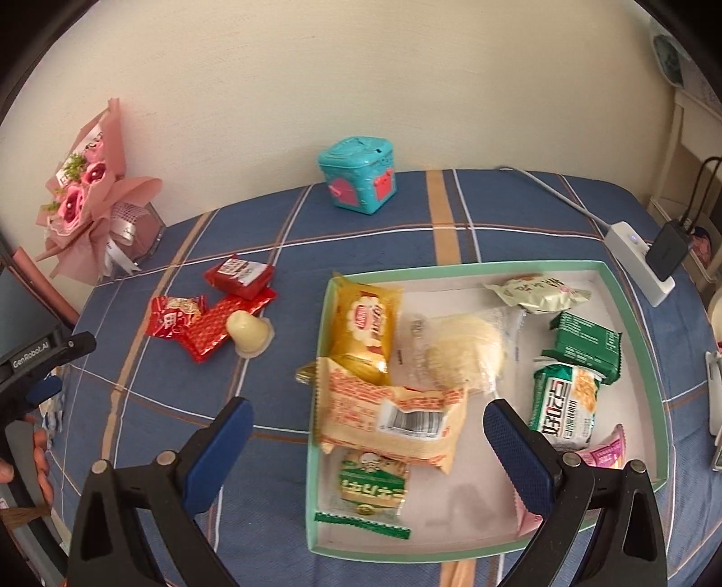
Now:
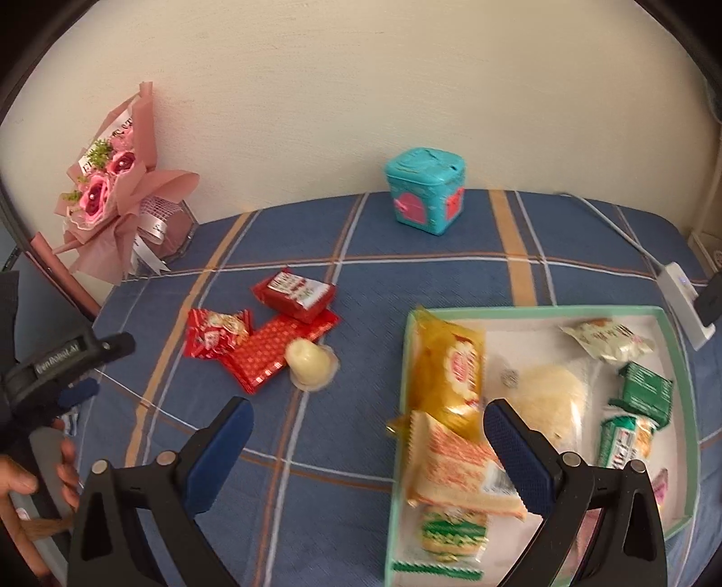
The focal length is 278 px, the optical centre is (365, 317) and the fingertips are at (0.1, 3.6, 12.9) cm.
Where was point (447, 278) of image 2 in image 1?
[374, 250]
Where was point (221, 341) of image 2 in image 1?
[178, 322]
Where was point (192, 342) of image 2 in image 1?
[153, 324]
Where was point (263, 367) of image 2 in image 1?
[211, 339]
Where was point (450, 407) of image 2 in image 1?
[352, 353]
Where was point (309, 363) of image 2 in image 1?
[245, 331]
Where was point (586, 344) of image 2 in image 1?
[508, 296]
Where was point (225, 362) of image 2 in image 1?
[182, 340]
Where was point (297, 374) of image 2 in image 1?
[237, 342]
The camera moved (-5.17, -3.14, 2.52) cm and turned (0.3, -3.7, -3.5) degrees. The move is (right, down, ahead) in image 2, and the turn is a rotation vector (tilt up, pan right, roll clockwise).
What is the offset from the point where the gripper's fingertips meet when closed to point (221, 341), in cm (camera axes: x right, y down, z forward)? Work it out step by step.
In image 1: (178, 322)
Lens distortion: too large to triangulate
Depth by eye ≈ 26.0 cm
Right of the camera ≈ -14.9 cm
Down from the camera ≈ 2.5 cm
From the fingertips = (right, down, depth) − fingertips = (-14.9, 2.5, 26.0) − (0.1, 3.6, 12.9) = (-15.0, -1.1, 13.1) cm
Between the fingers? no
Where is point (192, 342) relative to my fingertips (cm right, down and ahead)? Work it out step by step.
In image 1: (153, 324)
Lens distortion: too large to triangulate
Depth by eye ≈ 25.1 cm
Right of the camera ≈ -18.3 cm
Down from the camera ≈ 2.6 cm
From the fingertips = (right, down, depth) − fingertips = (-18.3, 2.6, 25.1) − (0.1, 3.6, 12.9) = (-18.4, -1.0, 12.2) cm
Between the fingers? no
